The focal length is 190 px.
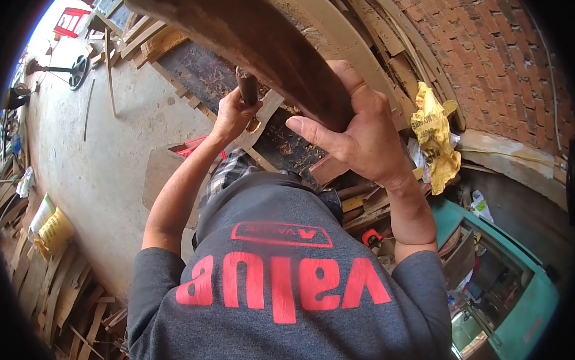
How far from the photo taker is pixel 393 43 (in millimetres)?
822

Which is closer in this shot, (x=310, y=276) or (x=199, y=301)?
(x=199, y=301)

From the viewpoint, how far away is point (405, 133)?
3.496 ft

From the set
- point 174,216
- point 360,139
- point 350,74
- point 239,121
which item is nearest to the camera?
point 350,74

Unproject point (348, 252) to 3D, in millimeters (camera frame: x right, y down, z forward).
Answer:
(69, 83, 201)

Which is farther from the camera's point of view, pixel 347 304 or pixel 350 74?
pixel 347 304

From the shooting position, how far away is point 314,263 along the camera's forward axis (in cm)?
18.7

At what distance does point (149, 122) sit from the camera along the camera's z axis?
3.437ft

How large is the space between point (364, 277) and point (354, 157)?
0.426ft

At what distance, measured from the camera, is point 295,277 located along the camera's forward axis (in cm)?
17.2

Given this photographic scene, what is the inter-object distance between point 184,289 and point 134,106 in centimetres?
145.1

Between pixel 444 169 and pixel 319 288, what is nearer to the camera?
pixel 319 288

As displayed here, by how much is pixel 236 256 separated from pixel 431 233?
288 mm

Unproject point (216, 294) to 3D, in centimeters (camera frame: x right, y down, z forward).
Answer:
(-6.7, 10.7, 14.8)

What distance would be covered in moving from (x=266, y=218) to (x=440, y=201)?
1.76 meters

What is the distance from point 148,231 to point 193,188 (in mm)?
113

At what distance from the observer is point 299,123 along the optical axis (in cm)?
17.1

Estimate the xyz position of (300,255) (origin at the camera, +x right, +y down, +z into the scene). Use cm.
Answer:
(1.3, 7.9, 19.1)

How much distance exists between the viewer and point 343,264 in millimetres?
190

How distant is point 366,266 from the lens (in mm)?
189

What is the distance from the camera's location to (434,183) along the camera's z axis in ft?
3.55

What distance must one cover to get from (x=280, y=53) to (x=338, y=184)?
54.3 cm

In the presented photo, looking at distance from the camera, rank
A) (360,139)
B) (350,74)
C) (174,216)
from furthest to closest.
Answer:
(174,216)
(360,139)
(350,74)
